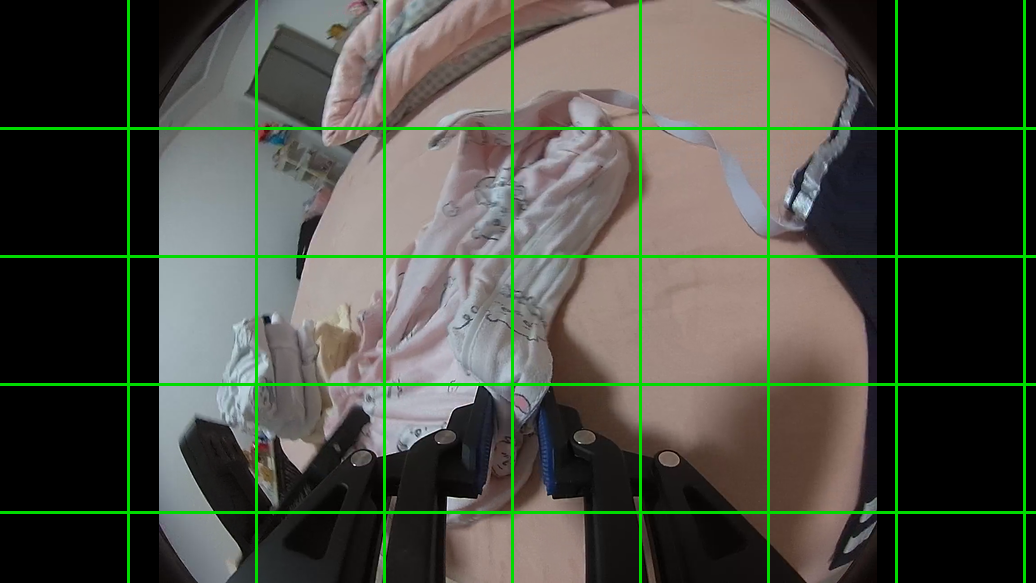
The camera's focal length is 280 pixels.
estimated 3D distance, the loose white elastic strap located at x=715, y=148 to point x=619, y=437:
0.188 m
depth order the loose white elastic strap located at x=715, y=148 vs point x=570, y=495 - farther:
the loose white elastic strap located at x=715, y=148
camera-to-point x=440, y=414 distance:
0.137 m
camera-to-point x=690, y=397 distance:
0.106 m
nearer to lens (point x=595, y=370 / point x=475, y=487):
point x=475, y=487
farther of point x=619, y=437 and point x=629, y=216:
point x=629, y=216
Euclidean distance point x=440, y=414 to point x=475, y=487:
0.077 m
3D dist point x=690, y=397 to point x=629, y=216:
0.109 m
